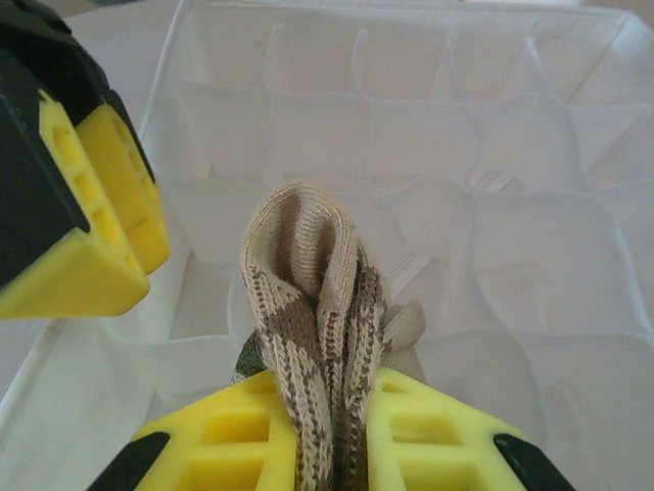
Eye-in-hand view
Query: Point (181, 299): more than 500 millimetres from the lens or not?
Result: nope
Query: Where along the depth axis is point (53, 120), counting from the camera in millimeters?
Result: 103
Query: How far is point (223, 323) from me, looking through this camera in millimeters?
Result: 261
